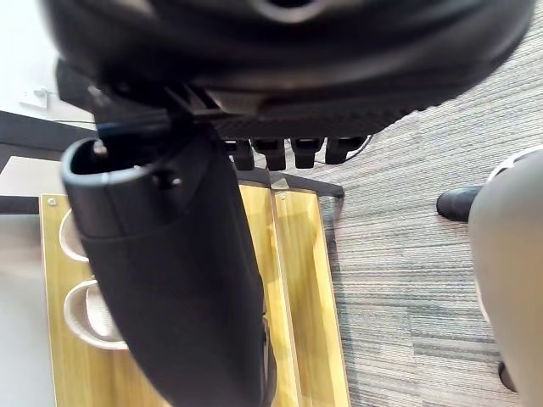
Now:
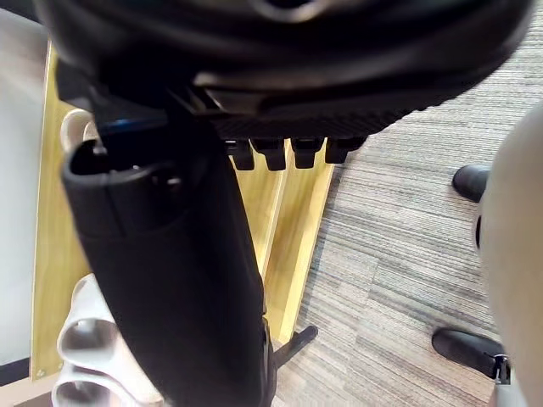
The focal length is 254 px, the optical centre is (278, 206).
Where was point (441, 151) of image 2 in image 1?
[414, 188]
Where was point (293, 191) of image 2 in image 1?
[296, 269]
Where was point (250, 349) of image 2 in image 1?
on the gripper
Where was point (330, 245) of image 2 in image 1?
[352, 308]
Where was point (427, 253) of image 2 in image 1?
[450, 286]
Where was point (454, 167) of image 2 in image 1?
[432, 198]
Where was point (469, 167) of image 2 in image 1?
[446, 193]
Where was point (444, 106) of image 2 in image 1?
[398, 150]
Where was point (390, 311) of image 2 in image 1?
[444, 361]
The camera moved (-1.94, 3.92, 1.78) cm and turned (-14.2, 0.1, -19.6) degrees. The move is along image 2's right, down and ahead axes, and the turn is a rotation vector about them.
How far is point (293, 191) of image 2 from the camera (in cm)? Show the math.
Same point in image 1: (296, 269)
Lens distortion: small
With the camera's turn undone = (296, 269) rotated by (14.2, -0.1, 19.6) degrees = (284, 208)
Disparity in y = 208 - 191 = 17 px
Pixels from centre = 208 - 206 = 2 px
Depth = (focal length · move down - pixels from centre · move ahead) / disparity = (254 · 3.92 - 2 · 1.78) / 17 = (995.68 - 3.56) / 17 = 992.12 / 17 = 58.4 cm
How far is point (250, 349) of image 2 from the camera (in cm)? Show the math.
Same point in image 1: it moves with the camera, so can't triangulate
Depth ≈ 6.1 cm
